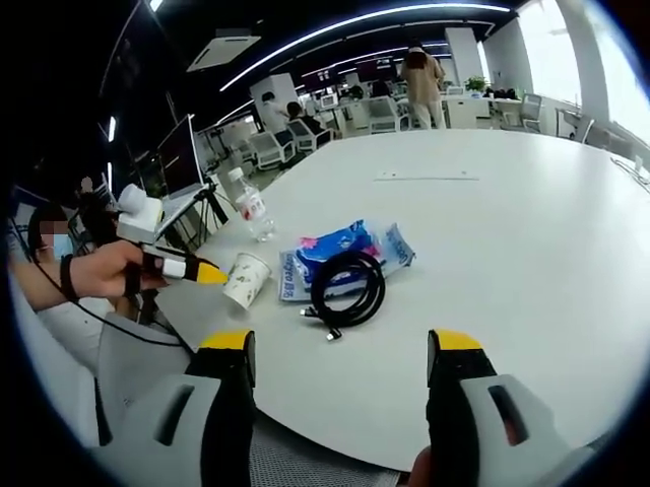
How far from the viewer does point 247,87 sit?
14.626ft

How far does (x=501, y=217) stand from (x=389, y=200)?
244 millimetres

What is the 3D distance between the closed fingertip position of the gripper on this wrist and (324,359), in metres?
0.129

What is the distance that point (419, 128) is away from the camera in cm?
238.8

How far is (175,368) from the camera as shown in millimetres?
231

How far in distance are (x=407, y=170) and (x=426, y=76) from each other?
2.263 m

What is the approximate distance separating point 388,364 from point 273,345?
0.493 ft

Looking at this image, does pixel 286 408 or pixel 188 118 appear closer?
pixel 286 408

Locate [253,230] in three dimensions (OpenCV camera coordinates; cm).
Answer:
(-18.3, -1.3, 46.0)

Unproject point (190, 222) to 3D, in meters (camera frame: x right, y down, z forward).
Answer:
(-1.518, -0.147, 1.887)

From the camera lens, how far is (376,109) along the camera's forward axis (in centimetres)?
237.6

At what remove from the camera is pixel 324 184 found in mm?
643

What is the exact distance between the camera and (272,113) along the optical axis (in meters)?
3.090

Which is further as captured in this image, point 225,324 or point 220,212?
point 220,212

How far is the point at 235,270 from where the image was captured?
1.031ft

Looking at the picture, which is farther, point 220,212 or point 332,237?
point 220,212

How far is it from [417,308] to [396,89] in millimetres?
3282

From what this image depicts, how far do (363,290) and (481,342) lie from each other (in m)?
0.172

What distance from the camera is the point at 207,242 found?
579 mm

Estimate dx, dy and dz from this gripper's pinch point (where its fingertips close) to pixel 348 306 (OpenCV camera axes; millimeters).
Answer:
(7, 37, 145)

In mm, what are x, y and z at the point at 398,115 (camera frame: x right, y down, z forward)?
(810, -1549, 2336)

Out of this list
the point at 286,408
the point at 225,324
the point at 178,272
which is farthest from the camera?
the point at 225,324

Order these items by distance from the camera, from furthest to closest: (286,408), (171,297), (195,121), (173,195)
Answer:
1. (195,121)
2. (173,195)
3. (171,297)
4. (286,408)

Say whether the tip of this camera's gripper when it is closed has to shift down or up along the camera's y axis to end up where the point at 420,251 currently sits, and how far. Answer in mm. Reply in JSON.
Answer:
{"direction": "up", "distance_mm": 33}

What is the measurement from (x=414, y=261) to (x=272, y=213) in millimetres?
422

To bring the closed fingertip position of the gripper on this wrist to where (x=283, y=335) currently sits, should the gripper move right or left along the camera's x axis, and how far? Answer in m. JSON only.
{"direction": "left", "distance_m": 0.080}

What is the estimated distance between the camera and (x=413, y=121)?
244.1 centimetres
